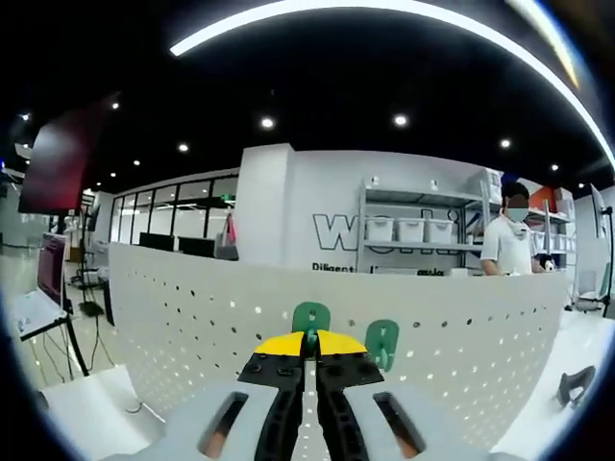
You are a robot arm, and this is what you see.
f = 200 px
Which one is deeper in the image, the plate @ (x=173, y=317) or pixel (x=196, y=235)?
Pixel (x=196, y=235)
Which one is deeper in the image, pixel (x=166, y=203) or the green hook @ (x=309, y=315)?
Pixel (x=166, y=203)
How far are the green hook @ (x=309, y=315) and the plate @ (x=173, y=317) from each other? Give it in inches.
6.8 inches
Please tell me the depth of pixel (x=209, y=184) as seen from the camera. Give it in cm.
355.6 centimeters
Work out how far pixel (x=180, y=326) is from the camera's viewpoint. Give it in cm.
17.9 centimeters
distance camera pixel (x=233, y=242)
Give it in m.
2.483 meters
